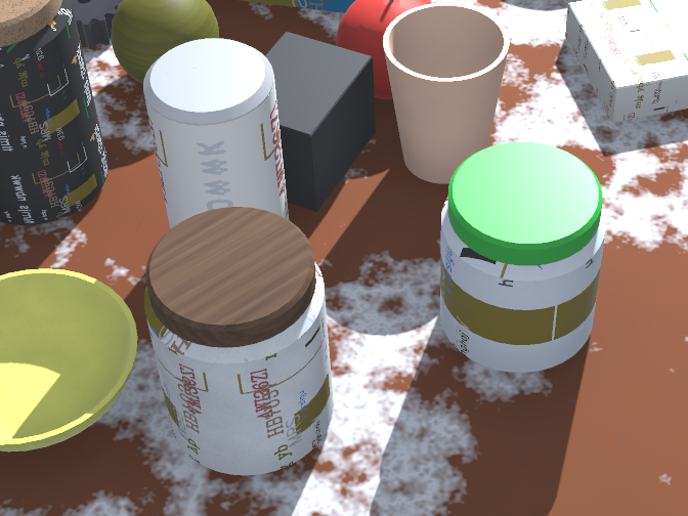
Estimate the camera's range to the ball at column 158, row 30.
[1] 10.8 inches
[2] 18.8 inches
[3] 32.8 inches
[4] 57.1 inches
3
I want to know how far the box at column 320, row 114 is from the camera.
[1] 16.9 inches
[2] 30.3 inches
2
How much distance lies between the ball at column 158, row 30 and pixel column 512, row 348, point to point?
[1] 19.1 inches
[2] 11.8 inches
2
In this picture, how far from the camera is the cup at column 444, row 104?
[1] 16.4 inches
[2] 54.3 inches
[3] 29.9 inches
3
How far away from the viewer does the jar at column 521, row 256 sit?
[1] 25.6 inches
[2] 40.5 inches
1
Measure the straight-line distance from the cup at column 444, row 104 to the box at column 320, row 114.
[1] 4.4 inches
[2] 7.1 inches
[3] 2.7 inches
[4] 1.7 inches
3
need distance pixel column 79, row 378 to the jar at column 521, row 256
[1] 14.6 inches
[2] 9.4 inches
2
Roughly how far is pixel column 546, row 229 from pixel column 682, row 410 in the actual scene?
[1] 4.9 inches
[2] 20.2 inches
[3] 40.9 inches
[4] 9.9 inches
1
